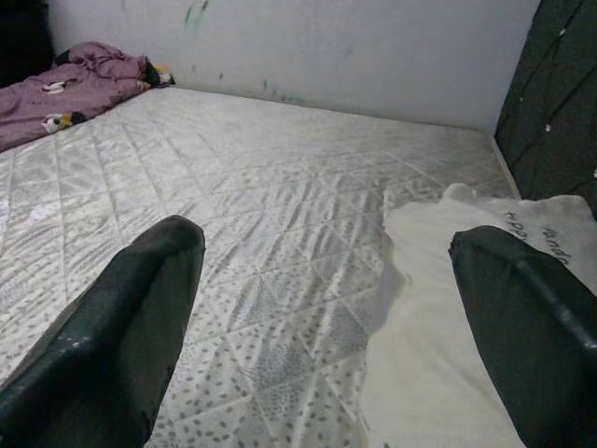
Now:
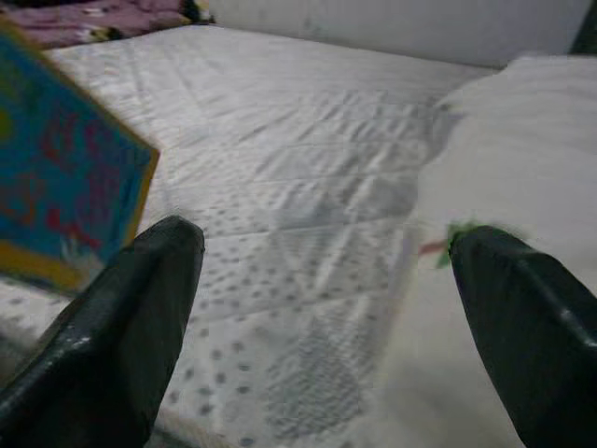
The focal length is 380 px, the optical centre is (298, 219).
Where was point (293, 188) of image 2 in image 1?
[265, 333]
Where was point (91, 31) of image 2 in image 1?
[55, 119]
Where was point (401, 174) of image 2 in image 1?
[357, 296]
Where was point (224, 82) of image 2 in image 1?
[192, 183]
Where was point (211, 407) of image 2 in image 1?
out of view
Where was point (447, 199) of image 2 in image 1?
[384, 409]
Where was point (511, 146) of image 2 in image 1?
[430, 357]
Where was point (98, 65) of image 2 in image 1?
[69, 170]
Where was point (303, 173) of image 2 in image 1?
[273, 311]
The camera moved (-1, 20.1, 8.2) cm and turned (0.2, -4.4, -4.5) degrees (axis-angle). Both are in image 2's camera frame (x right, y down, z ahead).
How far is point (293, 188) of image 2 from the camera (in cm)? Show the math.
Same point in image 1: (265, 333)
Lens distortion: small
Corrected for the turn = (265, 333) rotated by (-0.2, 4.4, 4.5) degrees = (285, 332)
Shift in y = 332 - 188 = 144 px
Pixels from centre = 332 - 219 = 113 px
Depth = (focal length * move down - pixels from centre * move ahead) / shift = (380 * 20.1 - 113 * 8.2) / 144 = (7638 - 926.6) / 144 = 6711.4 / 144 = 46.6 cm
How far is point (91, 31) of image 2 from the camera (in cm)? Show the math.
Same point in image 1: (55, 119)
Lens distortion: small
Corrected for the turn = (55, 119) rotated by (-0.2, 4.4, 4.5) degrees = (102, 108)
Shift in y = 108 - 31 = 77 px
Pixels from centre = 108 - 219 = -111 px
Depth = (focal length * move down - pixels from centre * move ahead) / shift = (380 * 20.1 - (-111) * 8.2) / 77 = (7638 - (-910.2)) / 77 = 8548.2 / 77 = 111.0 cm
